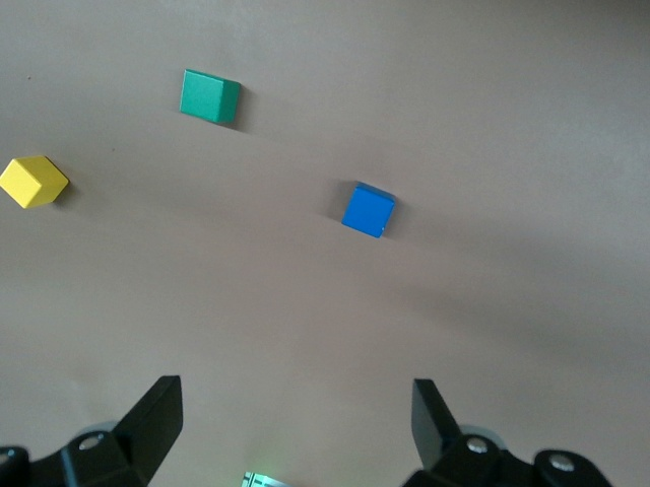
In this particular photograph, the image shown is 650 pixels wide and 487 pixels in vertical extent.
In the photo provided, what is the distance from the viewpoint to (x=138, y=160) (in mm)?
541

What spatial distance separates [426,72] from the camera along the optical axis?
45.4 cm

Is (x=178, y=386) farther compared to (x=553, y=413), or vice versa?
(x=553, y=413)

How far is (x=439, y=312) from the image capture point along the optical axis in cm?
54.6

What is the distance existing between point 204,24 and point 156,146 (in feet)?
0.548

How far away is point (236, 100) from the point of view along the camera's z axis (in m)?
0.490

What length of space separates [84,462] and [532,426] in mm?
643

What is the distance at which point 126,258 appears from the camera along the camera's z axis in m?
0.593

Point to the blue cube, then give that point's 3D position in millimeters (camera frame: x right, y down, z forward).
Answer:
[366, 212], at (46, -39, 468)

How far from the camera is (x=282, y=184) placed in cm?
52.1

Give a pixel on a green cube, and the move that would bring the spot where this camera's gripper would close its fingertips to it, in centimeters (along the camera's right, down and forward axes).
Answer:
[210, 96], offset (-12.3, -22.9, 28.4)

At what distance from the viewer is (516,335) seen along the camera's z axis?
1.769 ft

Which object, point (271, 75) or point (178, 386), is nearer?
point (178, 386)

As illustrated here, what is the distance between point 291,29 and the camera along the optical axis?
0.461 metres

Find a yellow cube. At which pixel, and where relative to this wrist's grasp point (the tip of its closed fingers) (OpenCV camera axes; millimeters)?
(33, 182), offset (-380, -143, 352)

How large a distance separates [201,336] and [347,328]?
23.3cm

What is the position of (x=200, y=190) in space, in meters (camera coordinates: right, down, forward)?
(-0.175, -0.076, 0.541)

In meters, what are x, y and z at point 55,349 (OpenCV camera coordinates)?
(-0.470, 0.181, 0.672)

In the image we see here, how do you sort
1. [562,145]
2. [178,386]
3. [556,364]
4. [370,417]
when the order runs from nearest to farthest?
[178,386] < [562,145] < [556,364] < [370,417]

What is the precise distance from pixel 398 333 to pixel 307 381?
6.62 inches
